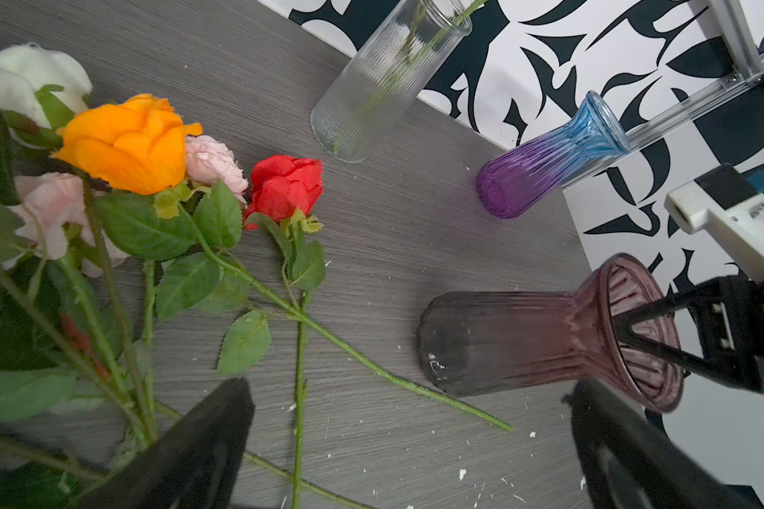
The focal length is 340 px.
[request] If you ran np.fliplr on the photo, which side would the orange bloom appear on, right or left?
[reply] right
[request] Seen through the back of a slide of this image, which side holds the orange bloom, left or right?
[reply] right
